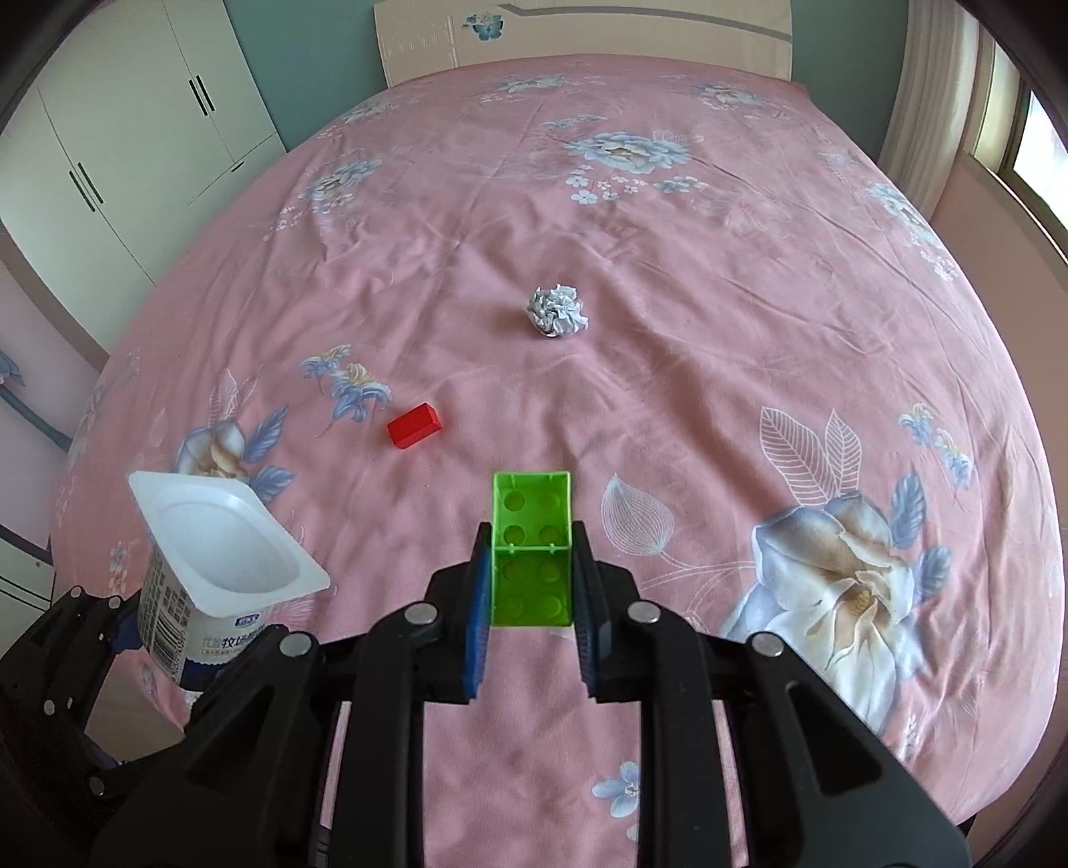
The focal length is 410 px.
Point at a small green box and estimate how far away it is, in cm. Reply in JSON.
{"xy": [532, 505], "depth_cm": 11.4}
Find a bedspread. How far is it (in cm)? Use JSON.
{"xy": [787, 420], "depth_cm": 29.6}
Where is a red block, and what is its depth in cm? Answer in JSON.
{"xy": [417, 423], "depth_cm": 32.9}
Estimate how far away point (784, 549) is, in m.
0.25
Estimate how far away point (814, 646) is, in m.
0.21
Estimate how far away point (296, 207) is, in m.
0.67
